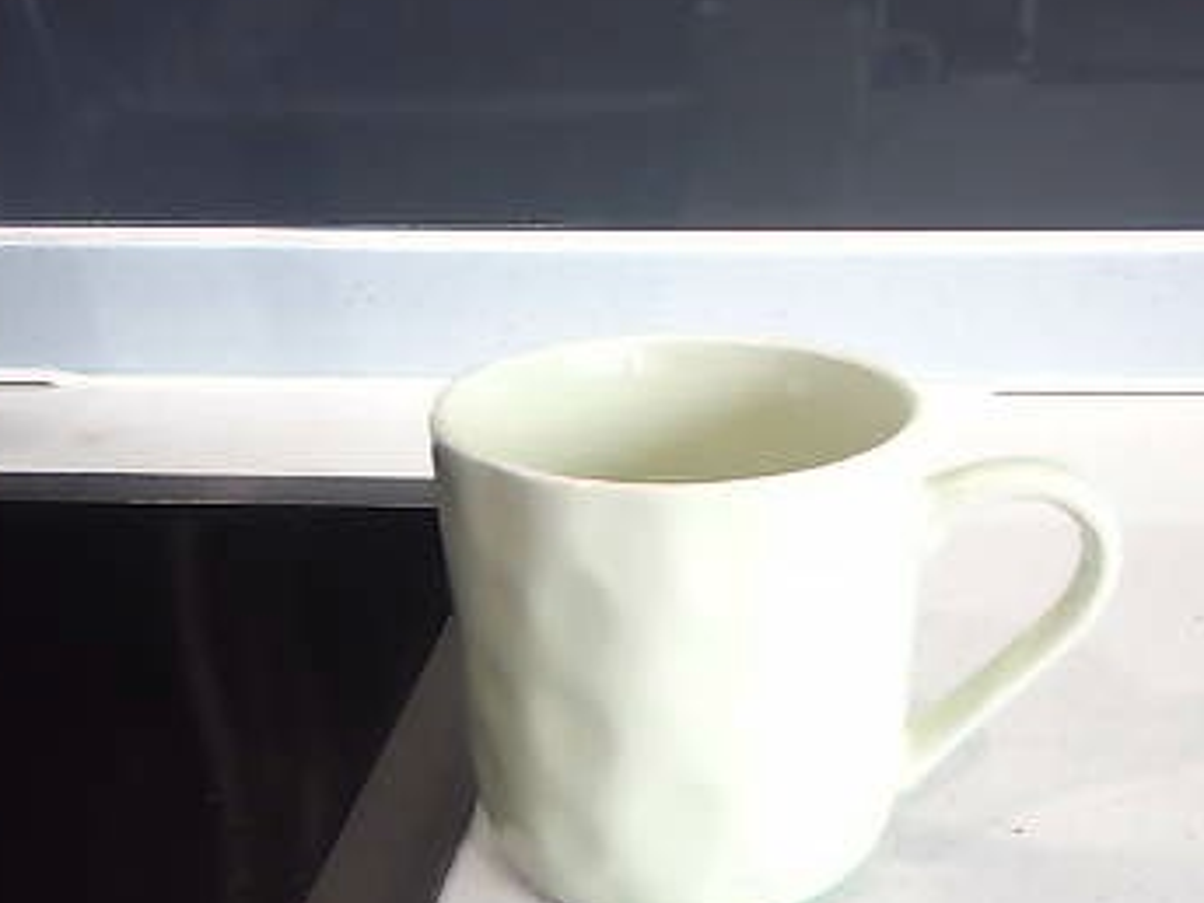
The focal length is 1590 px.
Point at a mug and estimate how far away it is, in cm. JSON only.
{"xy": [687, 523], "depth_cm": 25.6}
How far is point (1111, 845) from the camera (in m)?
0.326
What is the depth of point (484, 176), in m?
0.589
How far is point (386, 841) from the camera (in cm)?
32.3
